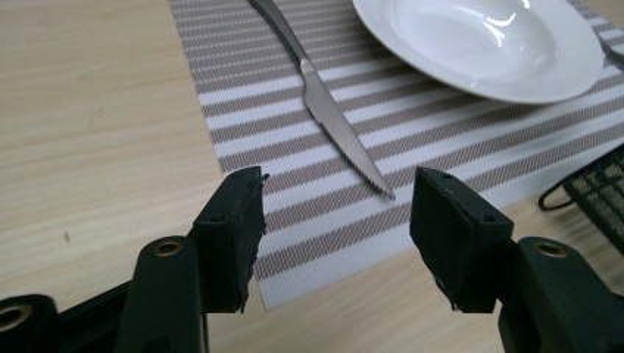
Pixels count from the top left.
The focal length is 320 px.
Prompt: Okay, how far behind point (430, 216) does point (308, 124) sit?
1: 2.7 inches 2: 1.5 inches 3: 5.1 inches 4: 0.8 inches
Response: 3

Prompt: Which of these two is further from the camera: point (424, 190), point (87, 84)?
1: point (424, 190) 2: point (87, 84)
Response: 2

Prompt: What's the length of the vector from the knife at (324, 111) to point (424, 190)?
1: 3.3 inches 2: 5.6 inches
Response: 2

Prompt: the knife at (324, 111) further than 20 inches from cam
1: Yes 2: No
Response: 2

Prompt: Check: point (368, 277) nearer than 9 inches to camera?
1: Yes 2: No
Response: 1

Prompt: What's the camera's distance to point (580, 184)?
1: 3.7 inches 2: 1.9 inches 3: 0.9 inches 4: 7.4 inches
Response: 4

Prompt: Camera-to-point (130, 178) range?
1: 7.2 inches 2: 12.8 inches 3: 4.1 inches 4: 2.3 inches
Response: 1

